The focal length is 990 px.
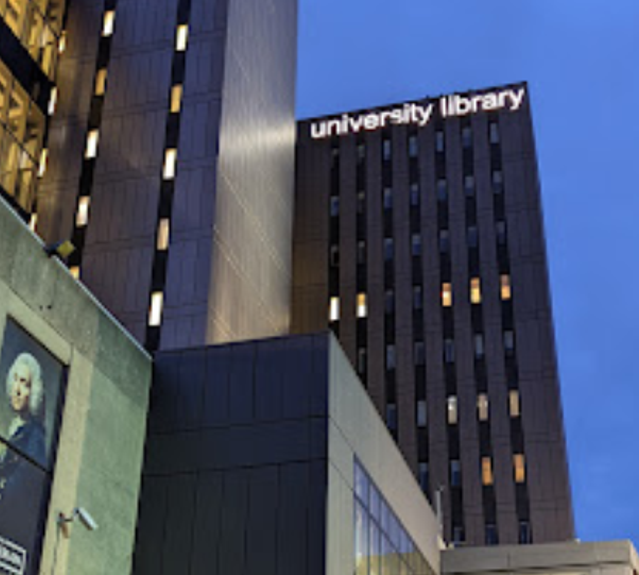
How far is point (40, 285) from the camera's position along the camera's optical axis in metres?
18.5

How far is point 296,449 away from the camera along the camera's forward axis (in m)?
21.2

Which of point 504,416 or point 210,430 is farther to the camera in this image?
point 504,416

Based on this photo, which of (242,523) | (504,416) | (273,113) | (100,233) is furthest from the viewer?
(504,416)

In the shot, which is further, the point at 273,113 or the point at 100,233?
the point at 273,113

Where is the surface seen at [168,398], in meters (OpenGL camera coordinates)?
(-3.45, -2.54, -22.72)

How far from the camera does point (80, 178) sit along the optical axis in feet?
121

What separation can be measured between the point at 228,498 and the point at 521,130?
56949mm

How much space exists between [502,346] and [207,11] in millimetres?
35653

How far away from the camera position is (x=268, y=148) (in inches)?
1640

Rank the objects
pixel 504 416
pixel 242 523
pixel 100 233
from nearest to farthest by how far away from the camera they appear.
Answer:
pixel 242 523
pixel 100 233
pixel 504 416

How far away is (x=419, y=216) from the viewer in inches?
2878

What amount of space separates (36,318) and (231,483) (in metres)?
5.70

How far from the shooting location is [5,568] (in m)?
16.6

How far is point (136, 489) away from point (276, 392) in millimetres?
3677

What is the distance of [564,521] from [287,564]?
43.5 m

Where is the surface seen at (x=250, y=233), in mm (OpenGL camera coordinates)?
(-2582, 2004, -37315)

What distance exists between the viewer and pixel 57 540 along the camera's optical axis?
18.2m

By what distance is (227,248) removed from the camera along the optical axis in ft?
114

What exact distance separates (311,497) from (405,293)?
5087 centimetres

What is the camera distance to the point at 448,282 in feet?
230

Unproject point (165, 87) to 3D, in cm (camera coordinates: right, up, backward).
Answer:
(-567, 737, -3711)

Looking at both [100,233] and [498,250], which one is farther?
[498,250]
